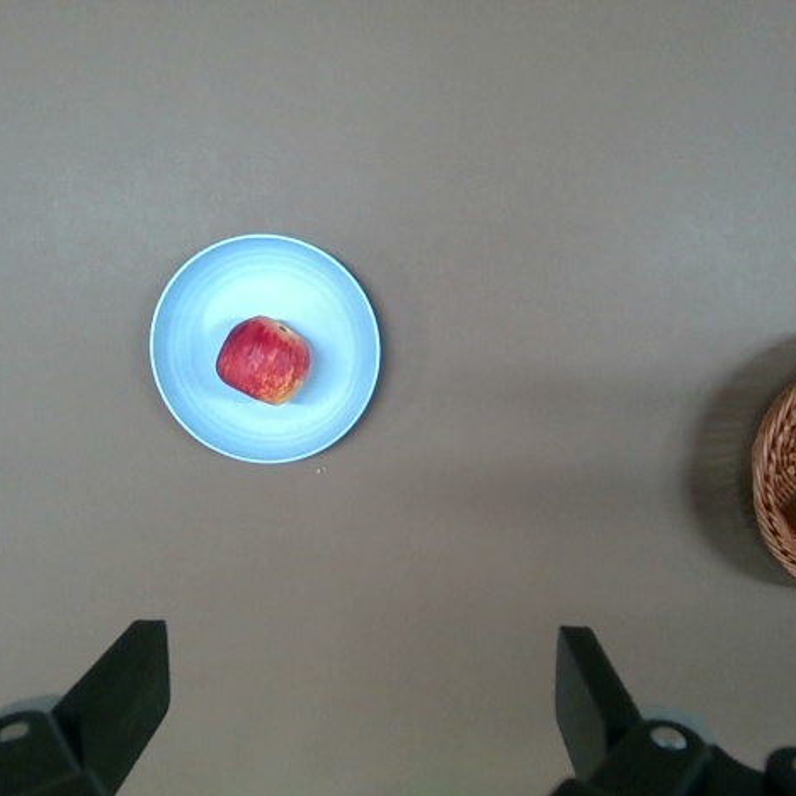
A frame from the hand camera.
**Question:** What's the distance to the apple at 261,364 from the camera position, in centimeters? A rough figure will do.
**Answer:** ~52 centimeters

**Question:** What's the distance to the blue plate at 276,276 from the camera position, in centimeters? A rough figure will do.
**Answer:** ~58 centimeters

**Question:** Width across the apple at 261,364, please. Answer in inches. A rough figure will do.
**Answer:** ~3 inches

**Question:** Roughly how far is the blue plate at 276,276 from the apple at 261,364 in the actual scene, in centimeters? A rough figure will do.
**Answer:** ~10 centimeters

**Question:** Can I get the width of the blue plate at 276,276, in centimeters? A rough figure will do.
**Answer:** ~20 centimeters

